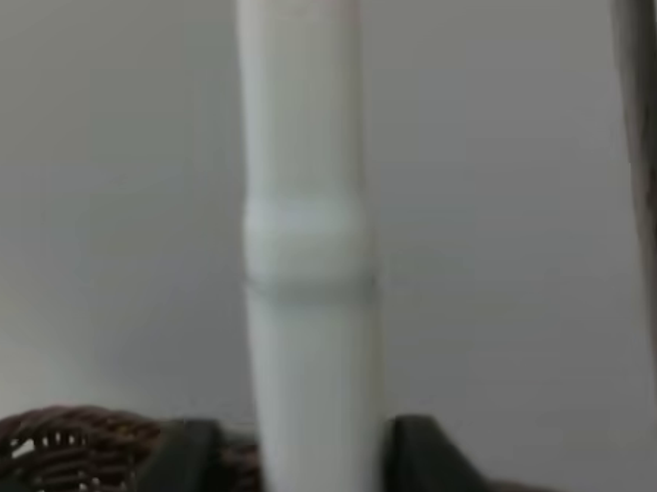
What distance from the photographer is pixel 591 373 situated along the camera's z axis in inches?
13.03

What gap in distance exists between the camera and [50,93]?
14.45 inches

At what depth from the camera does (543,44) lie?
0.914ft

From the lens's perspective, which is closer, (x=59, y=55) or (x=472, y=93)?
(x=472, y=93)

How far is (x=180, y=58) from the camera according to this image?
333 mm

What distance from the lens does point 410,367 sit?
364mm

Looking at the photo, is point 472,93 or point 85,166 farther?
point 85,166

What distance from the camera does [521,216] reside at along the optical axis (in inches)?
12.26

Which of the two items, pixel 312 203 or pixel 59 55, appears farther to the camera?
pixel 59 55

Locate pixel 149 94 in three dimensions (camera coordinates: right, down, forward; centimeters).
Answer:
(-7.1, -6.0, 34.8)

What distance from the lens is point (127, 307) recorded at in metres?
0.414

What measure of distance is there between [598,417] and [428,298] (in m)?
0.076

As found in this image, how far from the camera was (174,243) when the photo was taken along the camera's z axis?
1.255ft

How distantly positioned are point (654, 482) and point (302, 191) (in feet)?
0.954

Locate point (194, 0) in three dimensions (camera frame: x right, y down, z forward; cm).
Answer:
(-4.8, -8.9, 31.9)

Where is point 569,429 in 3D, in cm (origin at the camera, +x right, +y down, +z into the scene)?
(9.2, 7.0, 34.7)

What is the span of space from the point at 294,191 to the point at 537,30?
0.201m

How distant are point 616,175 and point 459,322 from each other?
0.085 metres

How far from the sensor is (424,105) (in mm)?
305

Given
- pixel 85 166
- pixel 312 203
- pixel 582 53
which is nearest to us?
pixel 312 203

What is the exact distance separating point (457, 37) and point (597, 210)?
0.241ft

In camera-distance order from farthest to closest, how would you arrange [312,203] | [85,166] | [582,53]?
[85,166]
[582,53]
[312,203]

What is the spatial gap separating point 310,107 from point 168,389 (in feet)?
1.160
